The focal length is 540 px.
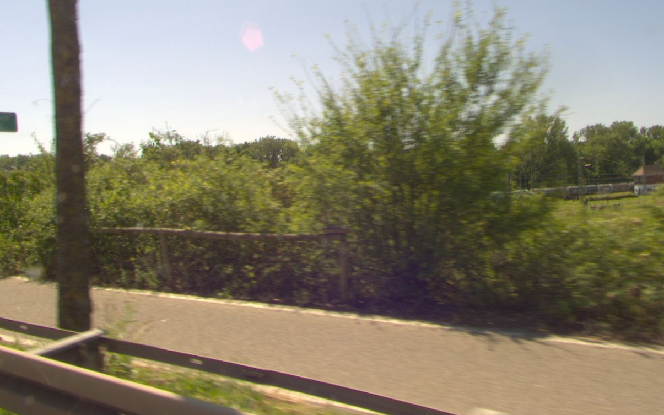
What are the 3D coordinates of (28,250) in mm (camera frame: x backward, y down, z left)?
(-8494, 663, 4869)

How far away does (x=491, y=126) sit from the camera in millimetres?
5648

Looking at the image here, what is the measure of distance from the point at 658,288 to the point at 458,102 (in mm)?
2427

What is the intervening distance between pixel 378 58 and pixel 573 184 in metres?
2.32

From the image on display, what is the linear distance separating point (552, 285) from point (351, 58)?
3.03 metres

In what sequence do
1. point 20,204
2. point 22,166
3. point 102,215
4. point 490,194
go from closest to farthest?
1. point 490,194
2. point 102,215
3. point 20,204
4. point 22,166

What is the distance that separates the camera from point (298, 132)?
6081mm

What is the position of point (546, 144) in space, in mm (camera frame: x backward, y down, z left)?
(-5680, -628, -2212)

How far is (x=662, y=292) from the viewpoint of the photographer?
179 inches

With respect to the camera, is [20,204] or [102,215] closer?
[102,215]

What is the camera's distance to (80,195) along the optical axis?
3.31m

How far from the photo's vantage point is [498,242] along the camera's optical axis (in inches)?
214

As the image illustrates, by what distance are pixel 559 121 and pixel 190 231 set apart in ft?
14.1

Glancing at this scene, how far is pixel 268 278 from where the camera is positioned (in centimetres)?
624

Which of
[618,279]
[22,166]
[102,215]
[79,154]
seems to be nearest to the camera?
[79,154]

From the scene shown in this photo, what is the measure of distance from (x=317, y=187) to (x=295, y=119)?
0.90 metres

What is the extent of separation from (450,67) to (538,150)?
47.8 inches

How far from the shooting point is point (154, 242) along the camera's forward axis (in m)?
7.63

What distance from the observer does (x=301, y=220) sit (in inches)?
241

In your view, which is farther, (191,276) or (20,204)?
(20,204)

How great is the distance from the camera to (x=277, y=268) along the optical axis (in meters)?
5.94

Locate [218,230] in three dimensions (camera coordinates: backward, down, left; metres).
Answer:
(-6.72, 0.27, 1.42)
